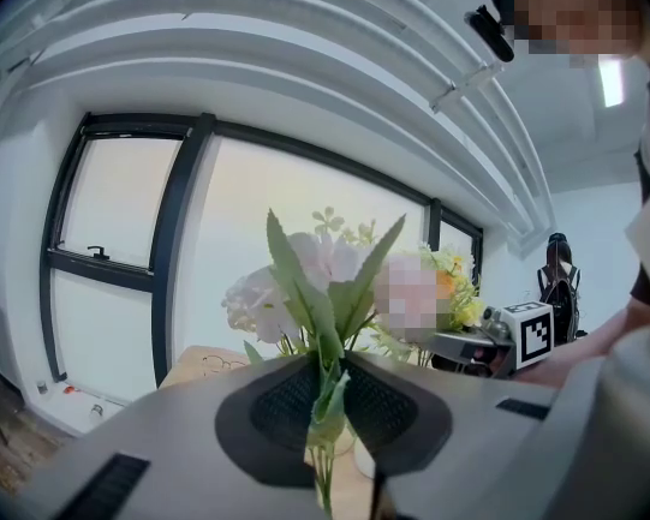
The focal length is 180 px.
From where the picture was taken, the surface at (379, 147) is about 85 centimeters away.
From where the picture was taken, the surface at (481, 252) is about 157 centimeters away.
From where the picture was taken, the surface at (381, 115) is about 78 centimeters away.
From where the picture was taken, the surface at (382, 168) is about 104 centimeters away.
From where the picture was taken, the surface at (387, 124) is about 80 centimeters away.
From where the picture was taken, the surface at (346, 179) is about 108 centimeters away.
